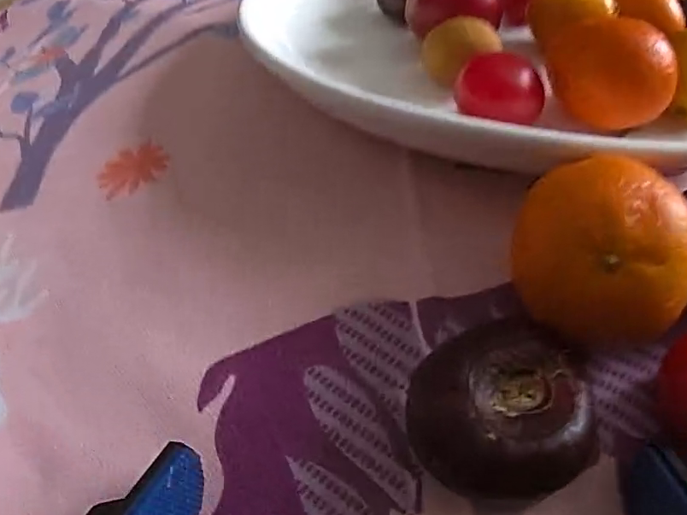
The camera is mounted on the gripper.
Which should a helper touch first if told to work through the objects from right to left in this photo, the dark fruit located at (501,408) or the small orange located at (605,254)?
Answer:
the small orange
Which sideways nudge to the dark fruit located at (501,408) is the risky one with the small orange located at (605,254) nearby, left or right from the camera's view?
Answer:
right
